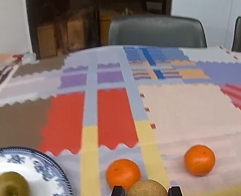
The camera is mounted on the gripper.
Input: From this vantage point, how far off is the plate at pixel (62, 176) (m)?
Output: 0.24 m
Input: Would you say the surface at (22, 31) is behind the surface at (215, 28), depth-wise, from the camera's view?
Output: Yep
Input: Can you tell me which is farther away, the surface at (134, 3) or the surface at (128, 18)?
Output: The surface at (134, 3)
